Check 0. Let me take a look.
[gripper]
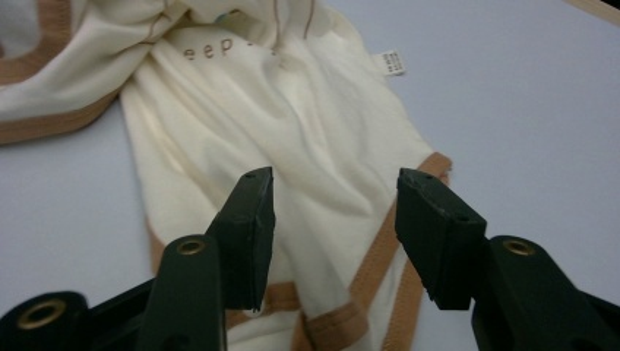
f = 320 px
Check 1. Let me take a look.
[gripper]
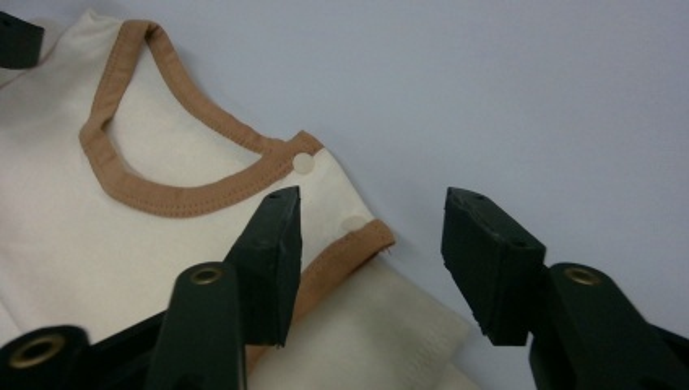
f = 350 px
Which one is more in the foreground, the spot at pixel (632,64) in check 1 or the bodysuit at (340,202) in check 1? the bodysuit at (340,202) in check 1
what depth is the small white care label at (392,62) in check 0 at 23 cm
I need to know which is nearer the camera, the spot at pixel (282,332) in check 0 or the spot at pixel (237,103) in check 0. the spot at pixel (282,332) in check 0
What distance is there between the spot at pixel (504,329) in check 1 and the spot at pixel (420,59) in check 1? 16 cm
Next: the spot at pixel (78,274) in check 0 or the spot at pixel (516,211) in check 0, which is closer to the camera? the spot at pixel (78,274) in check 0
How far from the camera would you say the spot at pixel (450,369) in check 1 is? 12 cm
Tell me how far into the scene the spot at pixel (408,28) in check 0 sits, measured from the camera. 25 cm
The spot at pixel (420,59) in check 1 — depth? 19 cm
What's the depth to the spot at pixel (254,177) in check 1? 15 cm
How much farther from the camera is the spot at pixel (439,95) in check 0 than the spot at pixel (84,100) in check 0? 4 cm
